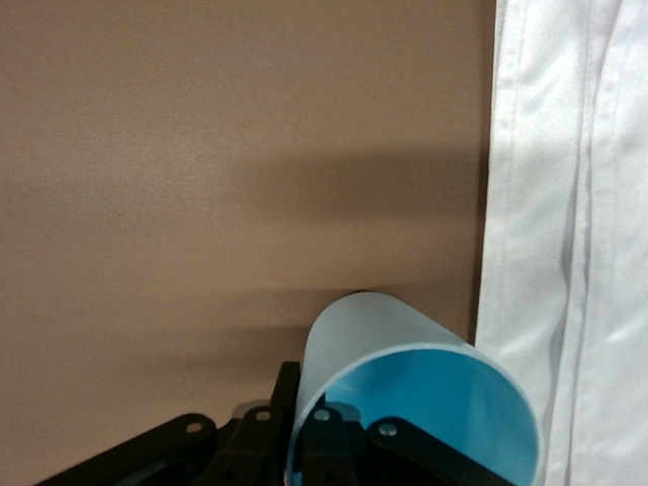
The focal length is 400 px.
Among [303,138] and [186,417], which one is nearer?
[186,417]

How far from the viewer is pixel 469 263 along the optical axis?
188 millimetres

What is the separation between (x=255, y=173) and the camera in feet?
0.594

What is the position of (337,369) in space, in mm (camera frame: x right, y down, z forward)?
(4, 38, 118)

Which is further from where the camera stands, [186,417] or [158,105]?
[158,105]

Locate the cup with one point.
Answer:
[406,356]

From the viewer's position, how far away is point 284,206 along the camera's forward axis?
18.3cm

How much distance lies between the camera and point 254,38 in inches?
6.77

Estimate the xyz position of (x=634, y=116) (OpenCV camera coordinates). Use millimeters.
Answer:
(139, -57, 175)

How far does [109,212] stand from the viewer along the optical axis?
183mm

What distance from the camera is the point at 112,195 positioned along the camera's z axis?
0.597ft

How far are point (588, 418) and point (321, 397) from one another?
0.160 m

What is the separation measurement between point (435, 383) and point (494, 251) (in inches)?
2.69

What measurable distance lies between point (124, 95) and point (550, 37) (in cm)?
18.8

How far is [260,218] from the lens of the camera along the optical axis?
18.4 cm

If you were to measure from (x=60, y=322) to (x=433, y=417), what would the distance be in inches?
7.19

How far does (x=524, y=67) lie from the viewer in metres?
0.172
